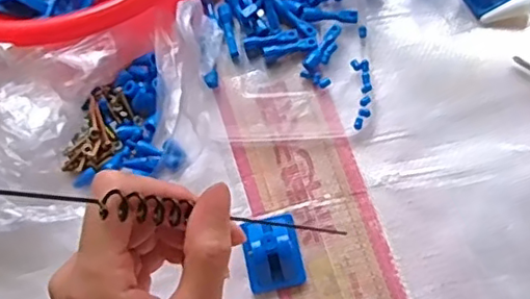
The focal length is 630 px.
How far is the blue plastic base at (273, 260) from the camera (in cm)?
37.9
